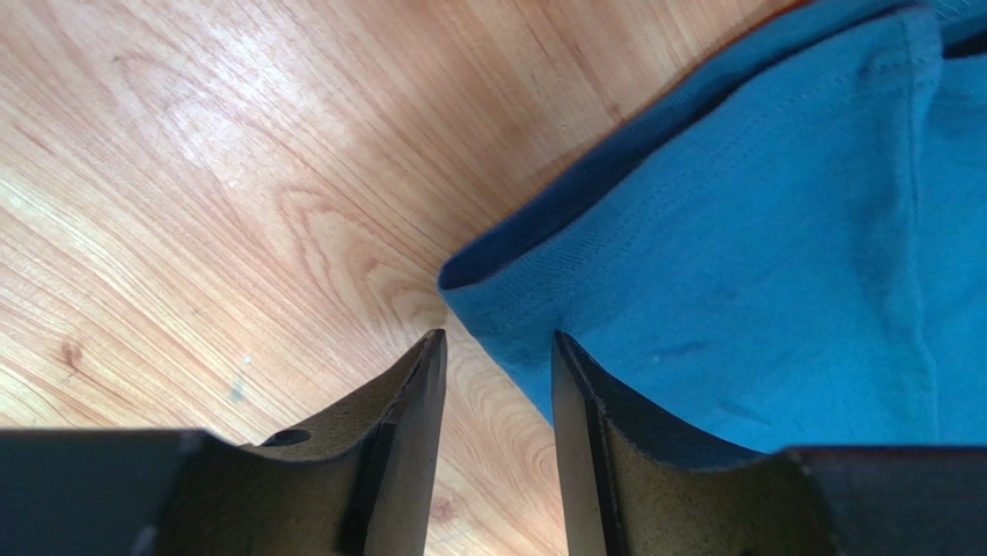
**Question:** how much distance between gripper fingers and the t-shirt located at (748, 251)
(1) 185 mm (2) 92 mm (3) 130 mm (4) 264 mm
**Answer:** (2)

